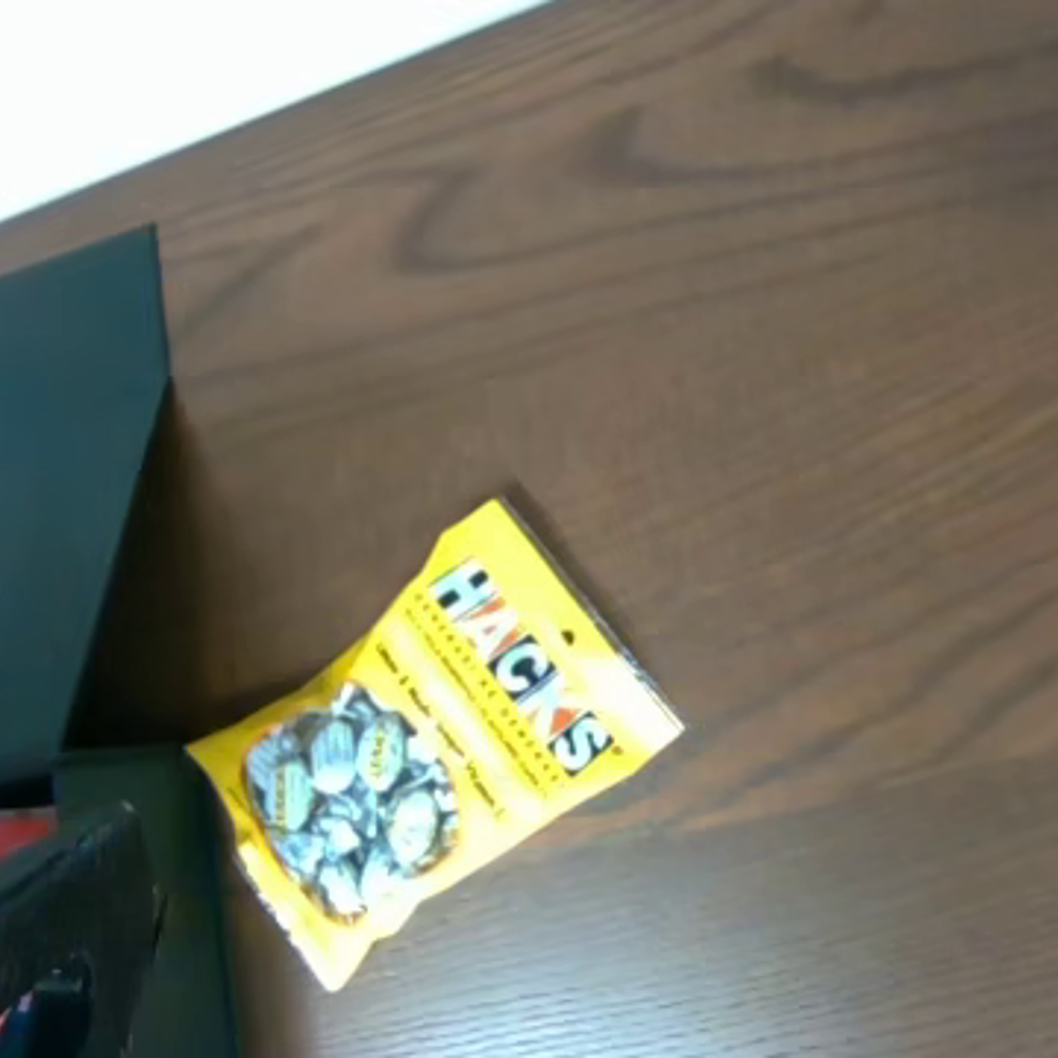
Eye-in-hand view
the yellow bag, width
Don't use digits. ninety-six millimetres
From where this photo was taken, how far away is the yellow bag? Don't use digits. three hundred forty-nine millimetres
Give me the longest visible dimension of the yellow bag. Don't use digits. one hundred sixty-eight millimetres
